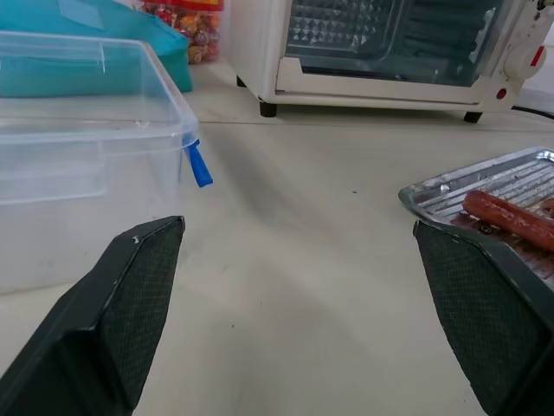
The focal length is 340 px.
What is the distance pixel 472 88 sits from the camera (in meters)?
0.41

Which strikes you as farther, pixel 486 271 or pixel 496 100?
pixel 496 100

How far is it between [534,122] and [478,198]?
1.248 feet

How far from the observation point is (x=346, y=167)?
299 mm

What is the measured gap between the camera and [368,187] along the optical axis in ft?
0.89

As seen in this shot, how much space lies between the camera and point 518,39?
1.264ft

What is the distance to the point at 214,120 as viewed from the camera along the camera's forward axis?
1.176 feet

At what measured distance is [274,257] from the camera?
0.19 m

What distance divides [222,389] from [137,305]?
7.3 centimetres

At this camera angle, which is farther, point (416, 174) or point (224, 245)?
point (416, 174)

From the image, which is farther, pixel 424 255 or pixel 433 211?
pixel 433 211

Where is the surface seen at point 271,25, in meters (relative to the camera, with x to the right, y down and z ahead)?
(-0.005, -0.175, 0.322)

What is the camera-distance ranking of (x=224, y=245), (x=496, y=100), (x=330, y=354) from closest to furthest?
(x=330, y=354)
(x=224, y=245)
(x=496, y=100)

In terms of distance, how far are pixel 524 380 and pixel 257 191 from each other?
20.0cm

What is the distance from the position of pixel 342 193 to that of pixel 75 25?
0.38 m

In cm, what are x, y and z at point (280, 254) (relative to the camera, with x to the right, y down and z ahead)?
(0.2, 2.5, 19.3)

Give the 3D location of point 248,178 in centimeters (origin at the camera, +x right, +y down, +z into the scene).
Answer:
(-2.1, -2.4, 26.3)

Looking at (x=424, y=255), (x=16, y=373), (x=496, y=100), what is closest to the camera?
(x=16, y=373)

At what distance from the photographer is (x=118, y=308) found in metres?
0.06

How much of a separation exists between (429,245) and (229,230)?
13.2cm

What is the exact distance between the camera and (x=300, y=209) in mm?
235

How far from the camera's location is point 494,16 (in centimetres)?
38.6

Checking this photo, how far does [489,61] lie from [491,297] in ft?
1.46
